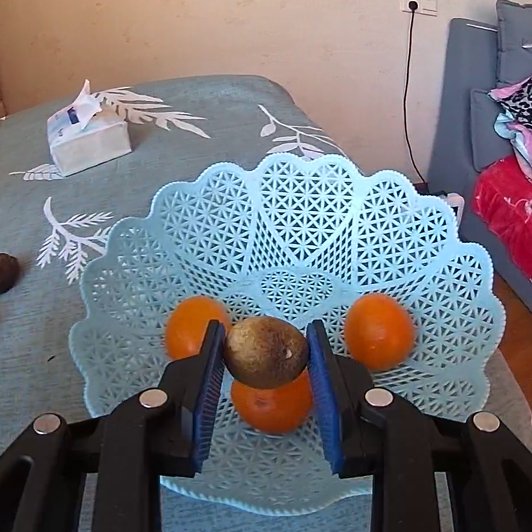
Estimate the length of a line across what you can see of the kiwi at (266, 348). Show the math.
True size ≈ 2.4 cm
Edge pixels: (266, 316), (266, 388)
Apparent size = 388 - 316 = 72 px
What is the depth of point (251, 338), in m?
0.11
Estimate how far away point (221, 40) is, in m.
1.04
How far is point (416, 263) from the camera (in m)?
0.20
